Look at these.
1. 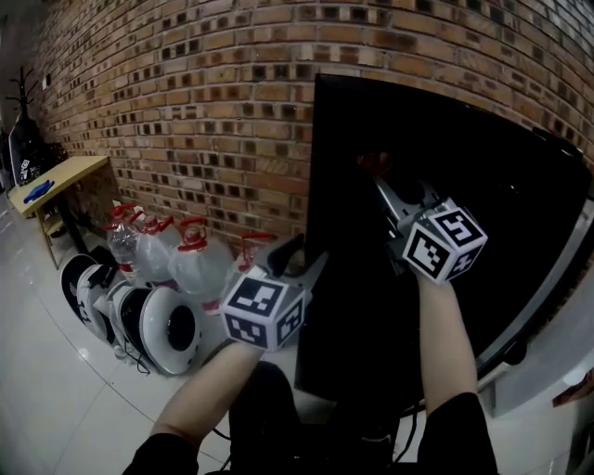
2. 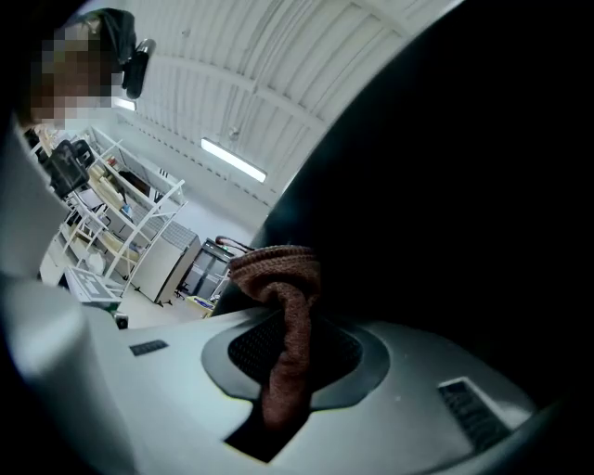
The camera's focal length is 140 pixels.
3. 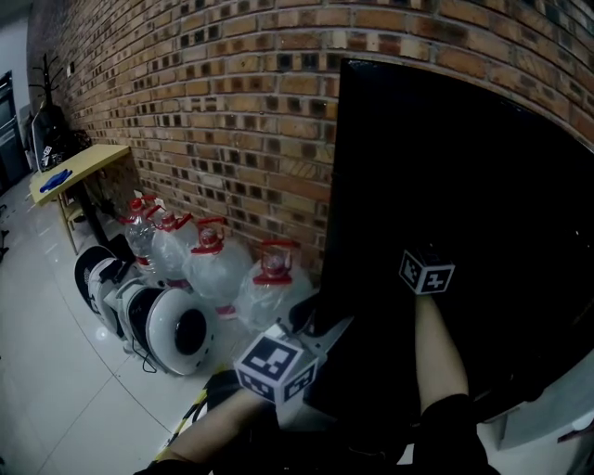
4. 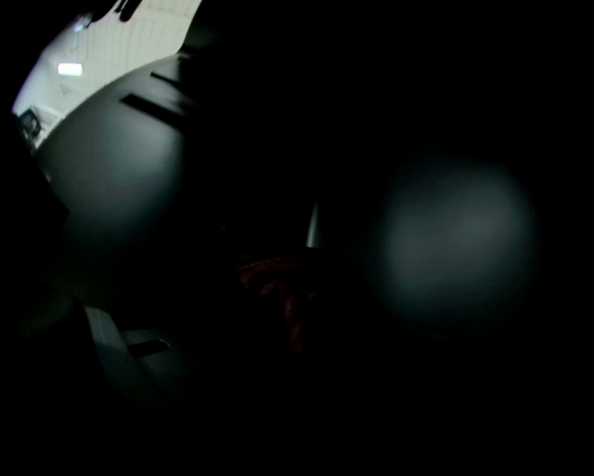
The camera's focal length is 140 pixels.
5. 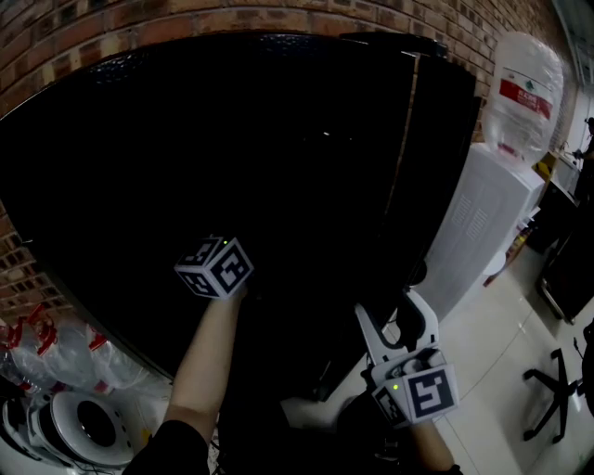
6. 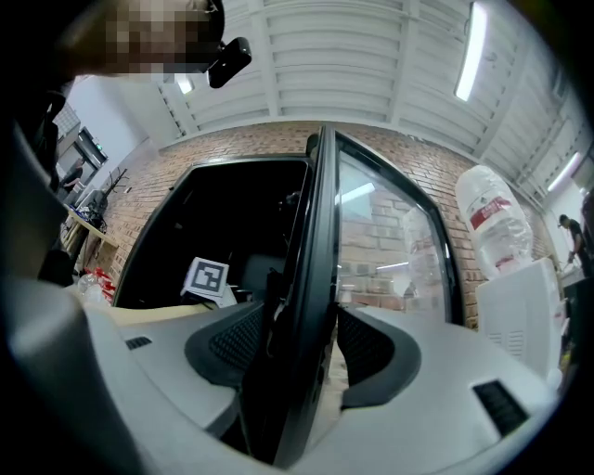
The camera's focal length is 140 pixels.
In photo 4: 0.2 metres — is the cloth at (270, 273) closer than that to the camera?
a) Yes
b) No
a)
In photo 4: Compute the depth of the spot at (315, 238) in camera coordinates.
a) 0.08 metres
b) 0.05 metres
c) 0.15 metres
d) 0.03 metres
c)
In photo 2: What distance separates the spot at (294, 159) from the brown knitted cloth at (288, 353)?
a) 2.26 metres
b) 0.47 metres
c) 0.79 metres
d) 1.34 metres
a)
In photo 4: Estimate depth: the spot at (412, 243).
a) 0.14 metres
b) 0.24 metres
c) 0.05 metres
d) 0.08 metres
d)
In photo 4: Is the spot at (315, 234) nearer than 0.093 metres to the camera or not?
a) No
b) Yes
a)
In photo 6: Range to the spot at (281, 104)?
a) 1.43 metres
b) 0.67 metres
a)
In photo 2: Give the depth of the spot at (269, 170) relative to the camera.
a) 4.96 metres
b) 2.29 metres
b)
